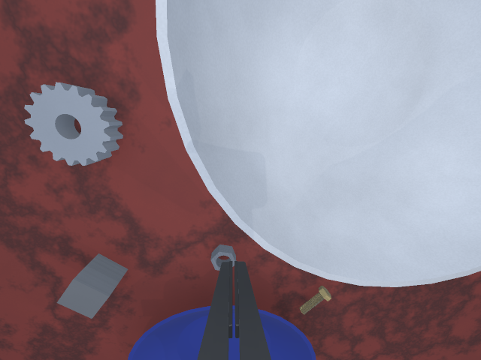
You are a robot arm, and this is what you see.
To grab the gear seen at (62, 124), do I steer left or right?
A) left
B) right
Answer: A
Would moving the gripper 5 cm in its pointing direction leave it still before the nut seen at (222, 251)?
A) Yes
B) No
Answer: B
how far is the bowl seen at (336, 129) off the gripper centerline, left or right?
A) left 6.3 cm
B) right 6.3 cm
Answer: B
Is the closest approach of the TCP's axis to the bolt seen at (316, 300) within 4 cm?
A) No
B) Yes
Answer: A
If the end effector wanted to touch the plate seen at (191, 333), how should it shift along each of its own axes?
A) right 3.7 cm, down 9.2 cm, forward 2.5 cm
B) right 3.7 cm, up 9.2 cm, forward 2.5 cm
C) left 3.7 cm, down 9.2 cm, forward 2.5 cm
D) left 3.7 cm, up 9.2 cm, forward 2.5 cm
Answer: C
